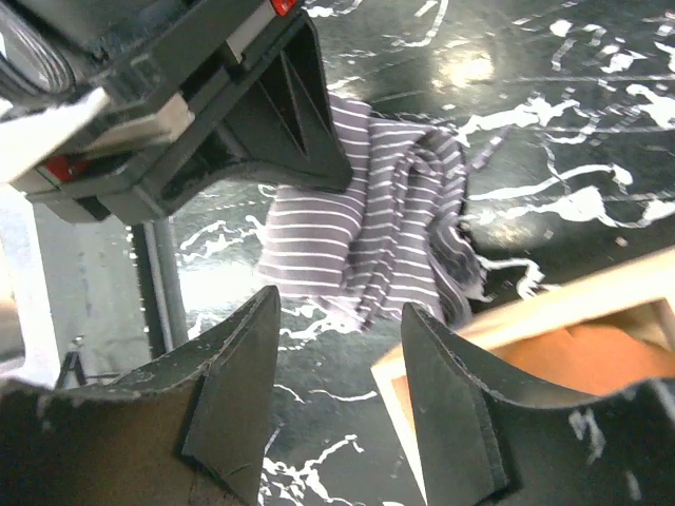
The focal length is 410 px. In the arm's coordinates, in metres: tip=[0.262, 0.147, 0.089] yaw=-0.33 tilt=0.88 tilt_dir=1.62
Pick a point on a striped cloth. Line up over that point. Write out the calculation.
Striped cloth: pixel (378, 247)
Going straight down, the gripper lands at: (395, 285)
Gap right in the picture ≈ -0.008 m
Gap up in the picture ≈ 0.020 m
Picture right, in the arm's axes = (cos(yaw), sin(yaw)) = (cos(-0.33), sin(-0.33)) = (0.946, -0.324)
Picture up, in the arm's axes = (-sin(yaw), cos(yaw)) = (0.324, 0.946)
Move = gap right × picture right + gap up × picture up = -0.008 × (0.946, -0.324) + 0.020 × (0.324, 0.946) = (-0.001, 0.022) m
New position = tip + move = (0.262, 0.147) + (-0.001, 0.022) = (0.261, 0.169) m
Distance to move = √((-0.001)² + 0.022²) = 0.022 m
Lined up before moving (within 0.02 m)? 0.022 ≥ 0.02, so no
